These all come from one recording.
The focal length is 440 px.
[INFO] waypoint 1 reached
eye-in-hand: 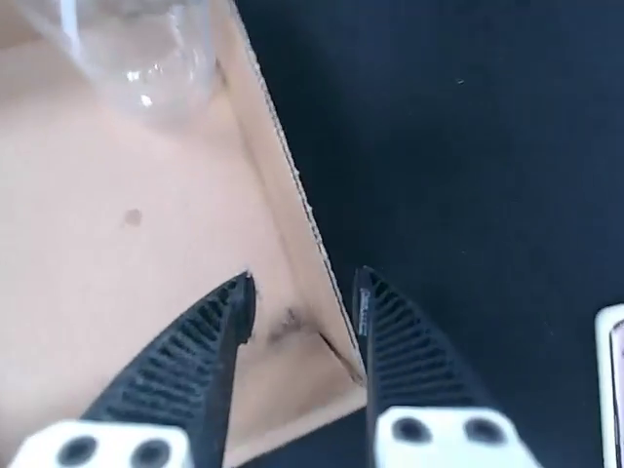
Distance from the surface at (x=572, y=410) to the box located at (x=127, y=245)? 0.218 metres.
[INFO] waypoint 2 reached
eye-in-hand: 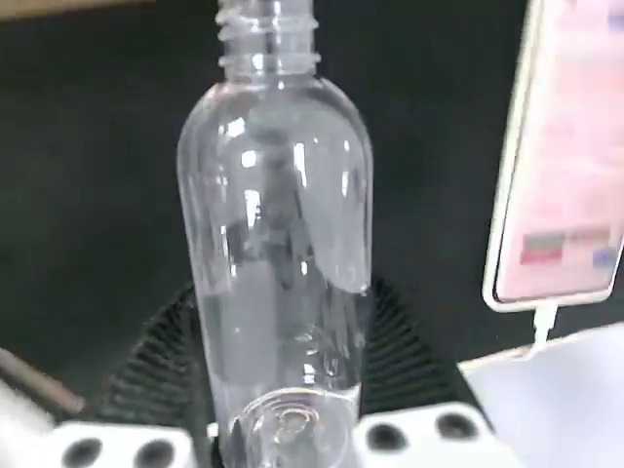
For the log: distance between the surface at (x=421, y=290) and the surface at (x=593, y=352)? 0.134 metres.
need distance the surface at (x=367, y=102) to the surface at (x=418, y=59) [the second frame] 0.029 metres.
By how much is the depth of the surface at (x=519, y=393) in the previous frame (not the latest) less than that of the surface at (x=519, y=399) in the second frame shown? 0.078 metres.
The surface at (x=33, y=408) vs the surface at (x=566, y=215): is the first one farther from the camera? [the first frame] Nope.
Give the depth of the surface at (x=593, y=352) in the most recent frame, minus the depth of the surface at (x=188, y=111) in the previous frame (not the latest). 0.102 metres.
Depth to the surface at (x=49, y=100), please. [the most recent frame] 0.177 metres.
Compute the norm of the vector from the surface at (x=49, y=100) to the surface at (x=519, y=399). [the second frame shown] 0.307 metres.
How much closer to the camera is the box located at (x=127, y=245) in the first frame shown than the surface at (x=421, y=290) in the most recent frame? 0.060 metres.
